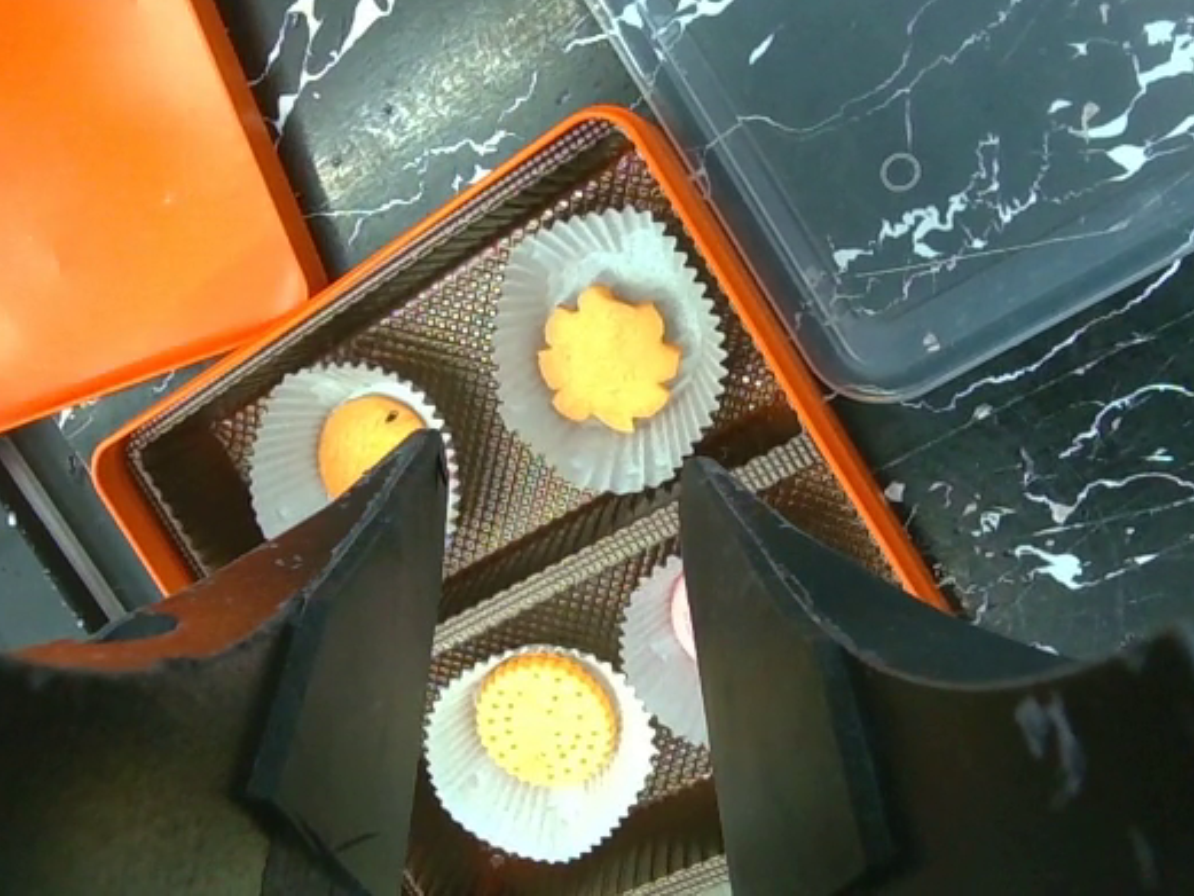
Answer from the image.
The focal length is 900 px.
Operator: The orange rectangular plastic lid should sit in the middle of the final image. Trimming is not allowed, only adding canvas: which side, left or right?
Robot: left
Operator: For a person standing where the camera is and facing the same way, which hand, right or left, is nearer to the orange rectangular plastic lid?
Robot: left
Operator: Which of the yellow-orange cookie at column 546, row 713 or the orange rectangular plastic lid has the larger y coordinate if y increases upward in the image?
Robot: the orange rectangular plastic lid
